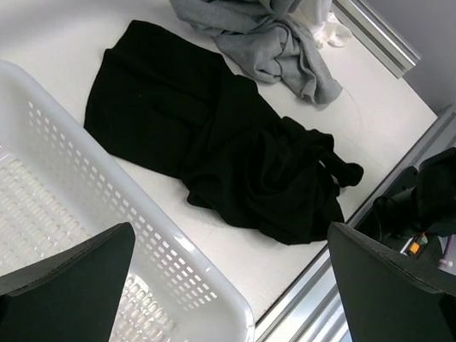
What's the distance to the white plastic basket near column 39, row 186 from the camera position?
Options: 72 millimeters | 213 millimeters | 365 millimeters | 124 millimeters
365 millimeters
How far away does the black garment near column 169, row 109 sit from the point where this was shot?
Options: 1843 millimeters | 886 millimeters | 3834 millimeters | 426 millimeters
426 millimeters
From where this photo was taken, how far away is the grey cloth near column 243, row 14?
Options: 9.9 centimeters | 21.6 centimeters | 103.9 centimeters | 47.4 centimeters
47.4 centimeters
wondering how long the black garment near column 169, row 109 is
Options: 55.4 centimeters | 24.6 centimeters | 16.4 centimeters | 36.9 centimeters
36.9 centimeters
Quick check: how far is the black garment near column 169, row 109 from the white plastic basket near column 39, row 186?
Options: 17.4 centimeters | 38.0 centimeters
17.4 centimeters
